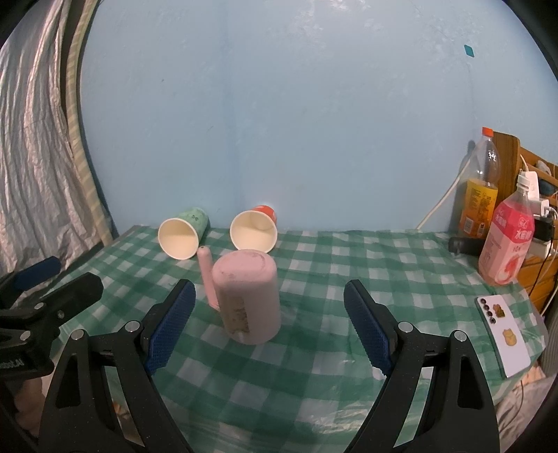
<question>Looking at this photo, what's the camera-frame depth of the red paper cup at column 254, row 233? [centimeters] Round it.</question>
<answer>about 45 centimeters</answer>
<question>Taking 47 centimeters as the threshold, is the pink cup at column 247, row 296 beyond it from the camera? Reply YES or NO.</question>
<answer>NO</answer>
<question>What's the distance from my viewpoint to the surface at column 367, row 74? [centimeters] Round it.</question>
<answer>about 30 centimeters</answer>
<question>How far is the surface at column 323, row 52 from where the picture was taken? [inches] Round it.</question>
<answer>about 12 inches</answer>
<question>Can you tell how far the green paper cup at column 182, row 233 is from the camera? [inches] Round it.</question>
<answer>about 17 inches</answer>
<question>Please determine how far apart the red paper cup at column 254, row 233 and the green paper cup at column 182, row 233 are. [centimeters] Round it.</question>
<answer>about 15 centimeters</answer>
